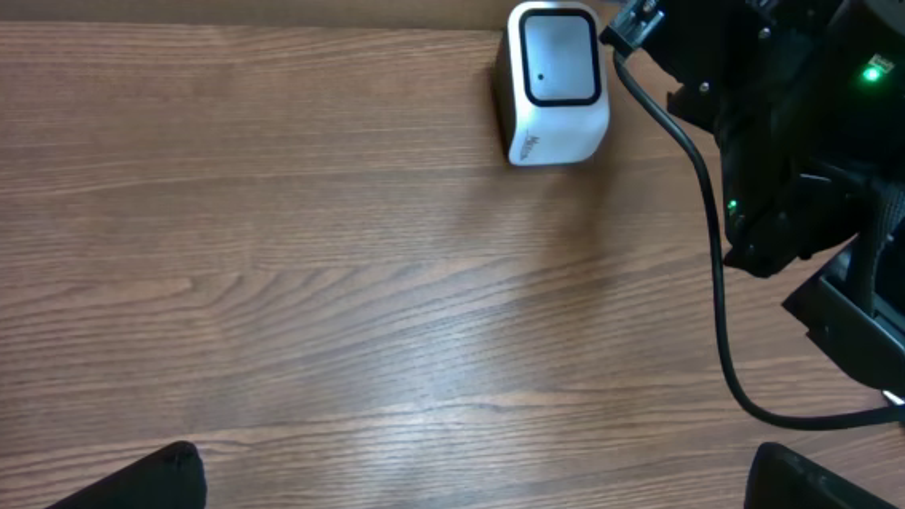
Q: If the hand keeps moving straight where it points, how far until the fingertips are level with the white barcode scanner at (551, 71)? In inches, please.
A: approximately 16 inches
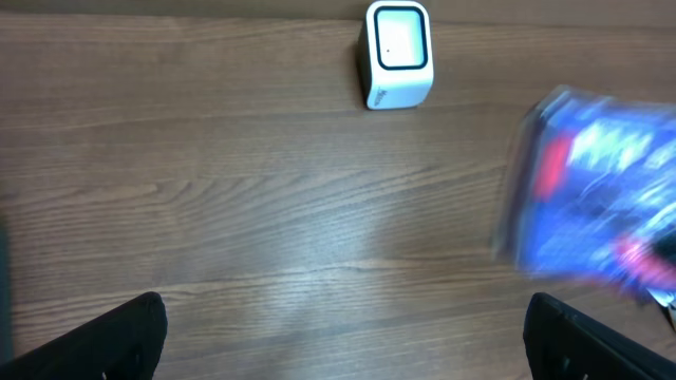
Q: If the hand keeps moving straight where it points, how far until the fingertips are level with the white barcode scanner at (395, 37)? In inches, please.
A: approximately 17 inches
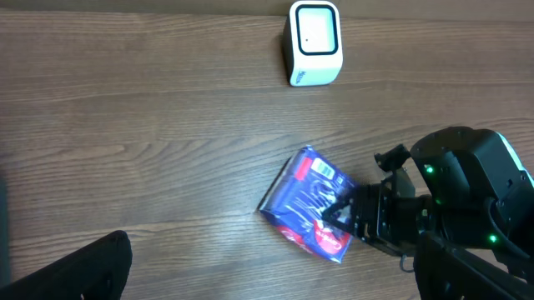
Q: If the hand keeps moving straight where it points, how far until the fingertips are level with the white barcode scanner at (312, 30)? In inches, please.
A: approximately 17 inches
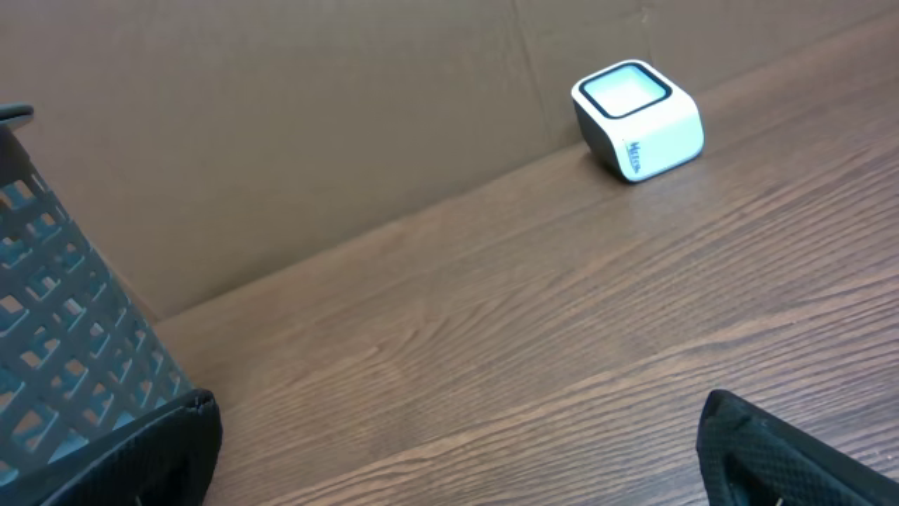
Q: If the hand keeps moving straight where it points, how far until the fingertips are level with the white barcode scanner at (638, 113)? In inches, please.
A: approximately 16 inches
